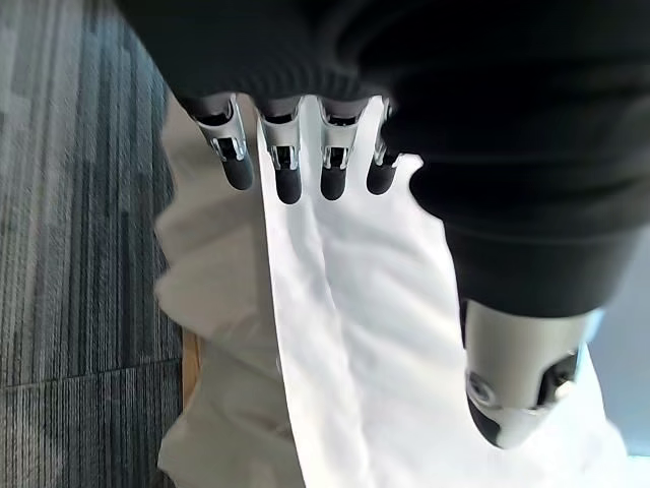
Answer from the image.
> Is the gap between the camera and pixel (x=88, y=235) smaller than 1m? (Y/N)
Y
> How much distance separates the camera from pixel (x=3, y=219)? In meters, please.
The depth is 0.532m.
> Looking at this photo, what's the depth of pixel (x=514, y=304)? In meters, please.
Depth: 0.061m.
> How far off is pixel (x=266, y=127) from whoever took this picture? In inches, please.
5.6in from the camera.
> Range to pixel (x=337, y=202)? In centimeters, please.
24.7cm, roughly.
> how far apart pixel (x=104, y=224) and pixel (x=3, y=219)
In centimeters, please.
It comes to 14.4cm.
